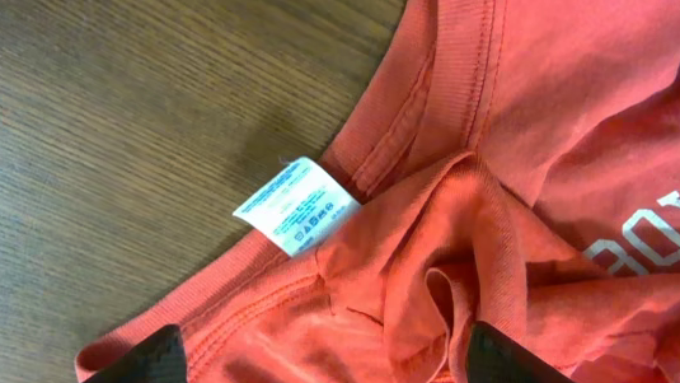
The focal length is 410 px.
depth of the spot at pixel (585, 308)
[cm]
approx. 16.6 cm
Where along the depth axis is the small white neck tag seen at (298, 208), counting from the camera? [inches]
approx. 6.0 in
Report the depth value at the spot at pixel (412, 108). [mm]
approx. 159 mm
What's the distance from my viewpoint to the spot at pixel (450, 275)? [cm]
approx. 15.0 cm
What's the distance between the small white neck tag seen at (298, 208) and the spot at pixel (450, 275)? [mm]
approx. 61 mm
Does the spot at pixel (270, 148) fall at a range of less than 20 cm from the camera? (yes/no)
yes
